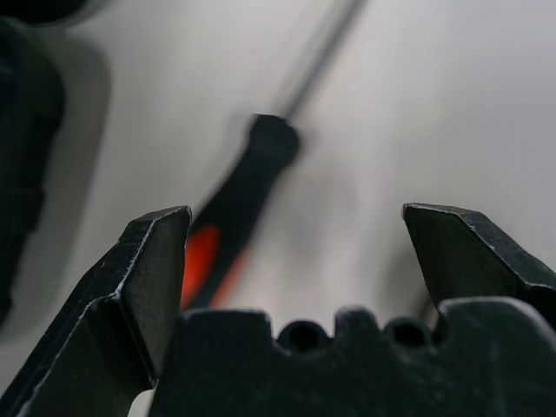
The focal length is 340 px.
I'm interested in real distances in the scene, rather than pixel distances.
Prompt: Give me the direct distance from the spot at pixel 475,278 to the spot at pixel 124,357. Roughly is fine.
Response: 7 centimetres.

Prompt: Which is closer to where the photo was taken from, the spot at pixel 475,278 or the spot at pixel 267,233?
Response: The spot at pixel 475,278.

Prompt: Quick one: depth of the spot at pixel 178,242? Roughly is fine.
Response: 10 centimetres.

